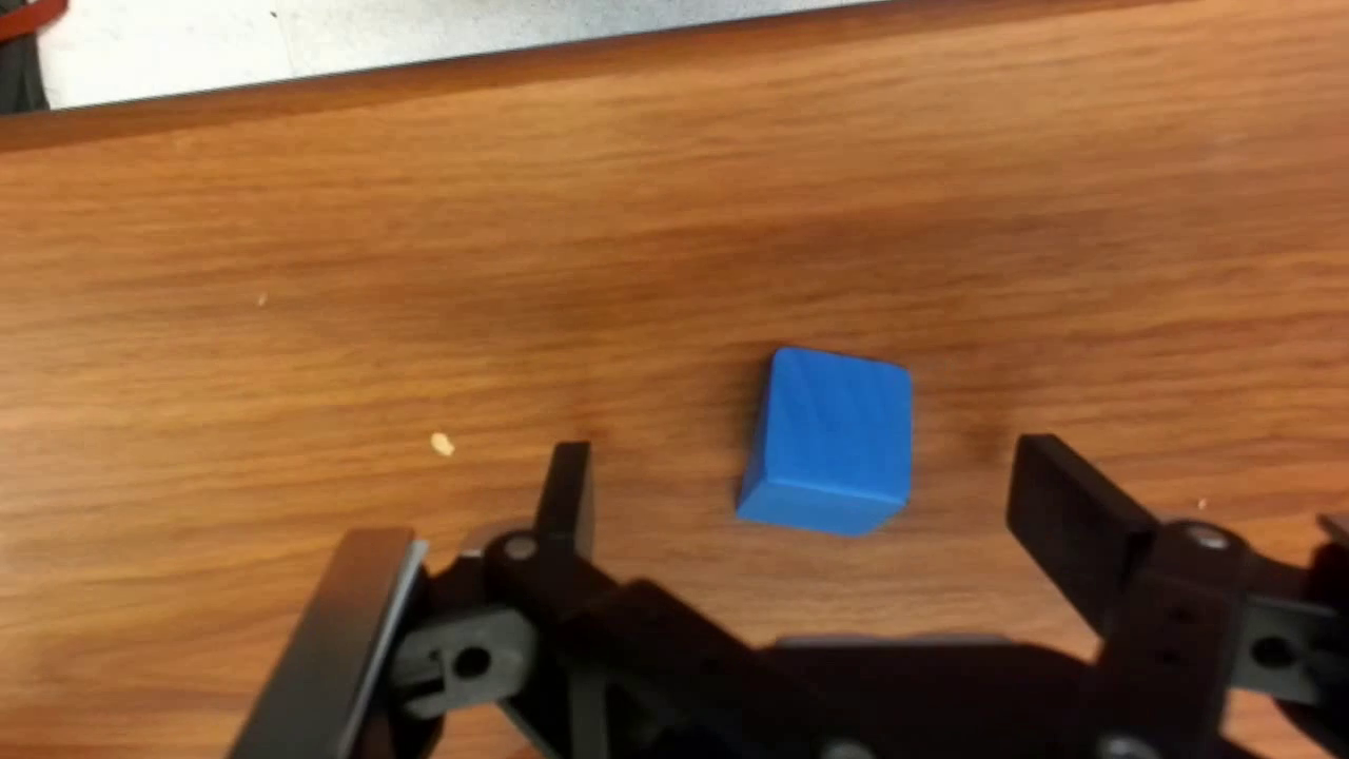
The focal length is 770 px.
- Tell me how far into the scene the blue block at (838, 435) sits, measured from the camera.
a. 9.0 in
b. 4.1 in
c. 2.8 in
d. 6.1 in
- d.
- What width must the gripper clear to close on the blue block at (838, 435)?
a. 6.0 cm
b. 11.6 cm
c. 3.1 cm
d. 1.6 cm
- c.
